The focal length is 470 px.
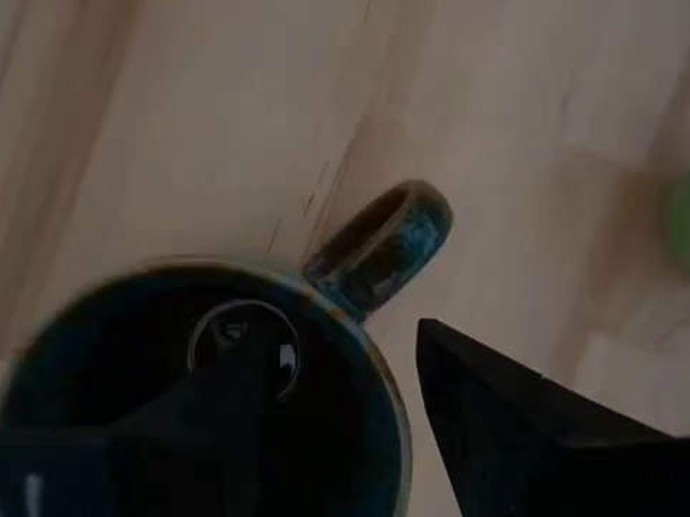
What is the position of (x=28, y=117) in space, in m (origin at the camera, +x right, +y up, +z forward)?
(-0.144, 0.064, 0.200)

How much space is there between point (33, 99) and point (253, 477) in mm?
205

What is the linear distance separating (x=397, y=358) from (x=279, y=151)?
112 mm

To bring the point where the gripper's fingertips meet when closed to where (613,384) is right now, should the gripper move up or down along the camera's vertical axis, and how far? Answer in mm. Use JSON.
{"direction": "down", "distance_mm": 42}

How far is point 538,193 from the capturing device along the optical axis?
0.740 ft

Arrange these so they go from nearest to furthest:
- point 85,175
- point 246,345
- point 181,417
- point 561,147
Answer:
1. point 181,417
2. point 246,345
3. point 85,175
4. point 561,147

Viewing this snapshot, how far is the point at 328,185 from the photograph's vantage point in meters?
0.22

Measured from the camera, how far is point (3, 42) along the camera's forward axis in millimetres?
197

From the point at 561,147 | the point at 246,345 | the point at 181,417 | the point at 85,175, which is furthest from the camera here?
the point at 561,147

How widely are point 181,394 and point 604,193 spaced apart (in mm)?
224

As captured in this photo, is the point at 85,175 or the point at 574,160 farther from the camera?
the point at 574,160

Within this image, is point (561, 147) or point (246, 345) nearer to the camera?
point (246, 345)

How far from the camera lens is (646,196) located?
23.1cm

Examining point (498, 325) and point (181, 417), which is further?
point (498, 325)

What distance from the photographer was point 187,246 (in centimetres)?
21.1

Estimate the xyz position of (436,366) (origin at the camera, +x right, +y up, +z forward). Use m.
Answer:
(0.018, -0.022, 0.094)

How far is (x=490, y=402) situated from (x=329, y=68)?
17.9cm

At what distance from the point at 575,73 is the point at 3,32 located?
0.857ft

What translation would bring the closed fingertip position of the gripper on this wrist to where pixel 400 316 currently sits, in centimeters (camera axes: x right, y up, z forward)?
(2.4, -0.7, 11.3)

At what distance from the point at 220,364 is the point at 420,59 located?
184 millimetres

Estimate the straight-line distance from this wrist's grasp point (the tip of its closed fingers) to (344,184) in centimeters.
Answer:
12.0

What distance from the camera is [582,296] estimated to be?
23.1cm

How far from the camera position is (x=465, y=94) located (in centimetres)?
21.9

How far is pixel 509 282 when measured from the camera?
0.23 m

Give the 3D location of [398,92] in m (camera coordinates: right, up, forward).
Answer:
(0.024, 0.076, 0.216)

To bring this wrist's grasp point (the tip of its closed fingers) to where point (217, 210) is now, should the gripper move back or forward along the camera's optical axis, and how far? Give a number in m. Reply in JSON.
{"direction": "forward", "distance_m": 0.102}

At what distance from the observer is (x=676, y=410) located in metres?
0.24
